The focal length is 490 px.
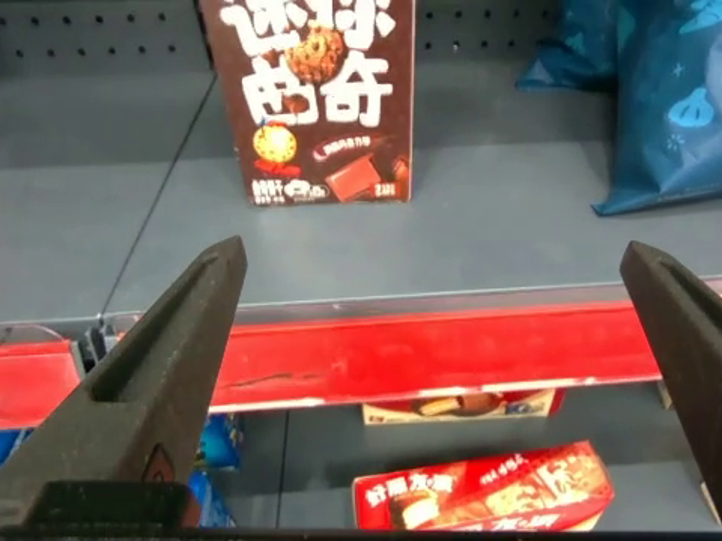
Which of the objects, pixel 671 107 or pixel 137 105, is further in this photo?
pixel 137 105

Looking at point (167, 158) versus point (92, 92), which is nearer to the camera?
point (167, 158)

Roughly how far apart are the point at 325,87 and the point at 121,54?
0.284 metres

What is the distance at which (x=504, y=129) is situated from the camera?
0.336 metres

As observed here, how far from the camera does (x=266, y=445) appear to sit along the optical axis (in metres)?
0.641

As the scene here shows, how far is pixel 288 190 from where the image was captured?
26.6 centimetres

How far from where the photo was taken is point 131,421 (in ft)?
0.248

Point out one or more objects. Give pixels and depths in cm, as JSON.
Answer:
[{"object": "brown box", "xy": [318, 98], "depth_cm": 23.3}]

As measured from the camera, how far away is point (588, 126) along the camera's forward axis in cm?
33.3

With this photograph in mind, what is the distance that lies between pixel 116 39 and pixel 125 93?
47 millimetres

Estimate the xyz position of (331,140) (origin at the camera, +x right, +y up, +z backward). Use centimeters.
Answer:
(-1.4, 6.5, -24.8)

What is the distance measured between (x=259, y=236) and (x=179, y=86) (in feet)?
0.785

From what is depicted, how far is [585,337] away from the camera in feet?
0.699

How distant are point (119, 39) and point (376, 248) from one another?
32.2 cm

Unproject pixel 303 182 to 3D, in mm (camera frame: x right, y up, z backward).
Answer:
(-30, 47, -263)

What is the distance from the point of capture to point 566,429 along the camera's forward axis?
0.623 meters

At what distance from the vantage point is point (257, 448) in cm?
63.8

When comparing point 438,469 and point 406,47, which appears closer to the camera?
point 406,47
